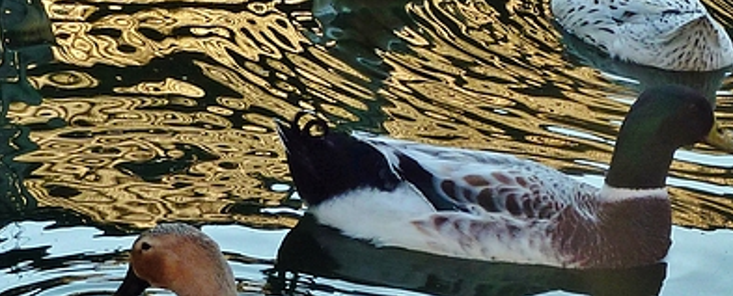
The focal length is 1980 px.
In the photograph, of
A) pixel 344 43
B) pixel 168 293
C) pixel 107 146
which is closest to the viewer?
pixel 168 293

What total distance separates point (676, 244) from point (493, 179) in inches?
29.8

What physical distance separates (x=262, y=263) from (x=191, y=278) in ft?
3.13

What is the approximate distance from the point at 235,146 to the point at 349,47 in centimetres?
144

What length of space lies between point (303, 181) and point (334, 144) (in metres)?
0.20

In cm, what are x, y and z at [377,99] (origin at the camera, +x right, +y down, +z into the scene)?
(5, -22, 882)

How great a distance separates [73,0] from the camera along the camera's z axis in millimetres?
10114

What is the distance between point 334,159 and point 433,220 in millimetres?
443

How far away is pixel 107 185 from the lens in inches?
303

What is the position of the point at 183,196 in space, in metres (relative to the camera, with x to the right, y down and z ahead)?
(-0.69, 0.19, 7.62)

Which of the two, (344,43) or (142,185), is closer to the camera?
(142,185)

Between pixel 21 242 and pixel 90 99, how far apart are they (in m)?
1.67

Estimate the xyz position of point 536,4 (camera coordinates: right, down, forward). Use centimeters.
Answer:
(91, -77, 1055)

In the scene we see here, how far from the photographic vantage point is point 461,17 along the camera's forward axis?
32.9 feet

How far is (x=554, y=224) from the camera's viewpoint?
7.34 m

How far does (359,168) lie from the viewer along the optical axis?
7.46 metres

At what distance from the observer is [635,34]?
9.74 meters

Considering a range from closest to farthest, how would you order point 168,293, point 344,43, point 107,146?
point 168,293
point 107,146
point 344,43

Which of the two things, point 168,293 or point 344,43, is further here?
point 344,43

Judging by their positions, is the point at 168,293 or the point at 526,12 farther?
the point at 526,12

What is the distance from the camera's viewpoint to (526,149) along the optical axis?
8.29 m

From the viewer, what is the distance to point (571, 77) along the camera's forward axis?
9.37 m

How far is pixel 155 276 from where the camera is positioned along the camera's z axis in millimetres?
6314
